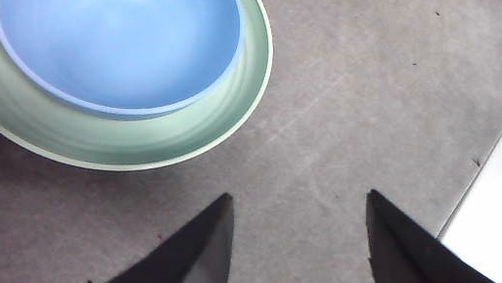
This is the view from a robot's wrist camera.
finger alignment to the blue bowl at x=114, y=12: Left: 12.8 centimeters / up: 2.0 centimeters
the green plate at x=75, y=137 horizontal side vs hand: Left
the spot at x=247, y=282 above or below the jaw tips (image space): Below
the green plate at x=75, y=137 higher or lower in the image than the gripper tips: Higher
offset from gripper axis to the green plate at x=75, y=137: Left: 12.3 centimeters / down: 3.3 centimeters
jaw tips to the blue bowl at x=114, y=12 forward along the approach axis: 19.9 centimeters
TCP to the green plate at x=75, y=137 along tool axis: 11.3 centimeters
